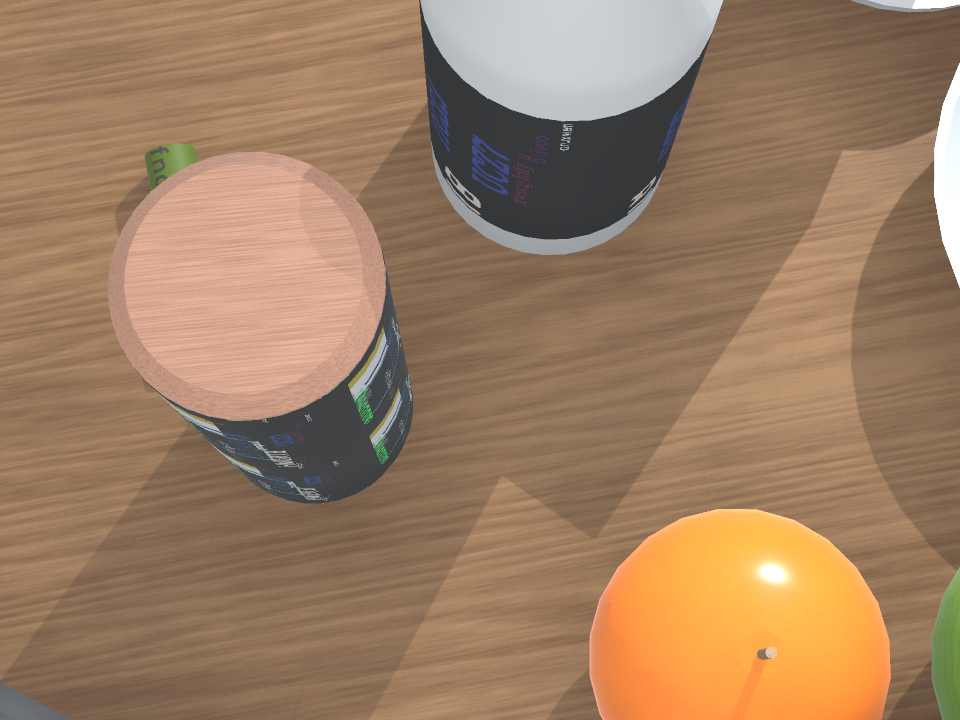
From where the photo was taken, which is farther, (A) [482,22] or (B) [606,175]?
(B) [606,175]

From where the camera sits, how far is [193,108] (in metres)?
0.43

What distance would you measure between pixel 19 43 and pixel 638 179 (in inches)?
7.40

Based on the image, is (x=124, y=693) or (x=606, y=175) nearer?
(x=606, y=175)

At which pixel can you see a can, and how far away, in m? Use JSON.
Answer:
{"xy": [267, 322], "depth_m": 0.284}

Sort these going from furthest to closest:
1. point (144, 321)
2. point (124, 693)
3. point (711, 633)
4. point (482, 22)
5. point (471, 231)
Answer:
point (471, 231) > point (124, 693) > point (711, 633) > point (482, 22) > point (144, 321)

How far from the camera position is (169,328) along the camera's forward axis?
283mm

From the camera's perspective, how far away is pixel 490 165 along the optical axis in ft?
1.21

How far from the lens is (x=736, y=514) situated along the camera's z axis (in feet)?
1.19

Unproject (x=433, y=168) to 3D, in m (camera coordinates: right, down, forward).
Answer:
(-0.013, -0.054, 0.432)

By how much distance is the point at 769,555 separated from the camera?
34.8cm

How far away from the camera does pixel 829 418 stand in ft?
1.36

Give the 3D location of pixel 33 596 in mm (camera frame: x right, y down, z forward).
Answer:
(-119, 63, 405)

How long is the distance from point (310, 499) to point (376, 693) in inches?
2.13

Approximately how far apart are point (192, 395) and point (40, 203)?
17.1cm

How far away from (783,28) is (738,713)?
0.676ft

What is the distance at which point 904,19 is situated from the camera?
44.2 cm

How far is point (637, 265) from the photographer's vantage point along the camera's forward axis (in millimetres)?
426
